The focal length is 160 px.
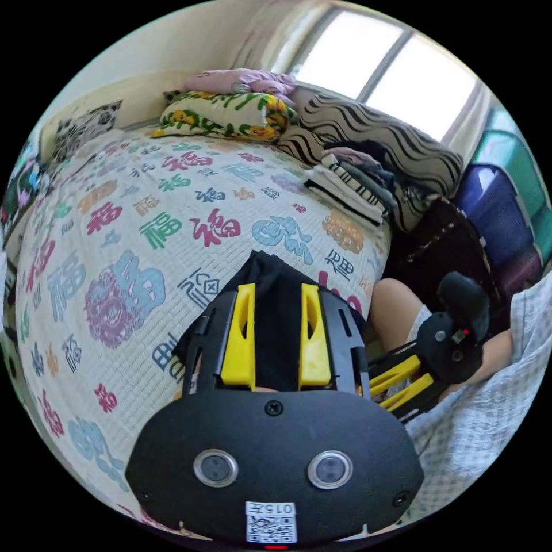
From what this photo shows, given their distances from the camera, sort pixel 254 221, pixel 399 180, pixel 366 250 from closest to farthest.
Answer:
1. pixel 254 221
2. pixel 366 250
3. pixel 399 180

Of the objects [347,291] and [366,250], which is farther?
[366,250]

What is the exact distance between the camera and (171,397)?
191 mm

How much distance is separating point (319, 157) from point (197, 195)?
33.98 inches

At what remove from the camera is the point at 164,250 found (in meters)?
0.31

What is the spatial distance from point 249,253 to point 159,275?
0.21 m

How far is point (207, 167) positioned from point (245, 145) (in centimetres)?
51.5

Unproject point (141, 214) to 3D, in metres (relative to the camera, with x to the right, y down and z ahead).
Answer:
(-0.386, -0.190, 0.334)

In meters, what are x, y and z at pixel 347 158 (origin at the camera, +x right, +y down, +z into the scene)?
(0.322, -0.575, 0.578)

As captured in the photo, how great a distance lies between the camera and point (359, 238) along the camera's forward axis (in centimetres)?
58.4

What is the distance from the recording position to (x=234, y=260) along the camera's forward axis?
0.35 m

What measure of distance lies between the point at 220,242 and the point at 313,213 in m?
0.37

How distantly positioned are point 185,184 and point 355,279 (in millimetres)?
636

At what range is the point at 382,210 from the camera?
0.59m

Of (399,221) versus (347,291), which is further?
(399,221)

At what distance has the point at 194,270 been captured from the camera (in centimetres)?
31.2

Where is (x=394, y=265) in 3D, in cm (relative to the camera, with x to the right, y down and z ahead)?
(60.8, -8.3, 70.6)

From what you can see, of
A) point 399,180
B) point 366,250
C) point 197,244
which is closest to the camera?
point 197,244

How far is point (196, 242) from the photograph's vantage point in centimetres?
34.5

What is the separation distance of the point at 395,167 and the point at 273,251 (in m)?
0.97

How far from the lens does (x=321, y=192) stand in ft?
2.13

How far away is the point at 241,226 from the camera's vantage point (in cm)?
41.0

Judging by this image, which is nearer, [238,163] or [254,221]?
[254,221]
